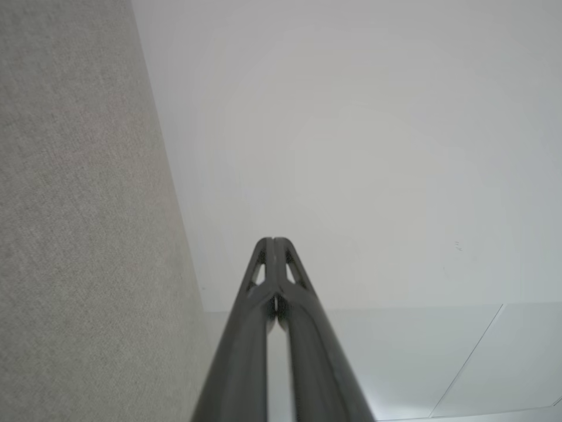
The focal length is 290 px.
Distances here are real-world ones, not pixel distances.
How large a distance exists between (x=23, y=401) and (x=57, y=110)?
18.3 centimetres

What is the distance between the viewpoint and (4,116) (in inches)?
5.94

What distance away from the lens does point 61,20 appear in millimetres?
193

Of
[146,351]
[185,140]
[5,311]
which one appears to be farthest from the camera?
[185,140]

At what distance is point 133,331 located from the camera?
0.919ft

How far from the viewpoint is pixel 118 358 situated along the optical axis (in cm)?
25.4

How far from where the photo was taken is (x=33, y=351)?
0.168 m

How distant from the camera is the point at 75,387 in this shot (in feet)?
0.667

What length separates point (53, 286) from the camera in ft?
0.601

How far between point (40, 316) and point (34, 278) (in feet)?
0.079

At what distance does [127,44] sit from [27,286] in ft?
0.836

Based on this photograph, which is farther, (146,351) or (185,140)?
(185,140)

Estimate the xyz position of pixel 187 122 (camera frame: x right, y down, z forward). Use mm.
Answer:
(-175, -166, 531)

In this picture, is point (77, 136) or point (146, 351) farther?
point (146, 351)

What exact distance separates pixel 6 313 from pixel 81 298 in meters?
0.058

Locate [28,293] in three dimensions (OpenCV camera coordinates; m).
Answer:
(-0.148, 0.049, 0.165)

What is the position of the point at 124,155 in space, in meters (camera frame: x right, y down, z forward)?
(-0.150, -0.054, 0.274)

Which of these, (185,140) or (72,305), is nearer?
(72,305)

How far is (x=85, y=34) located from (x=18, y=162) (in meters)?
0.130

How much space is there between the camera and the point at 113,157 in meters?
0.255

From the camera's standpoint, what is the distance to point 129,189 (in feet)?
0.914

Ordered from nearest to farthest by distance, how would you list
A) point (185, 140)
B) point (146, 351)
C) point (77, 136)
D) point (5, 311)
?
point (5, 311), point (77, 136), point (146, 351), point (185, 140)

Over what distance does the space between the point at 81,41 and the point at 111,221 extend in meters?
0.147
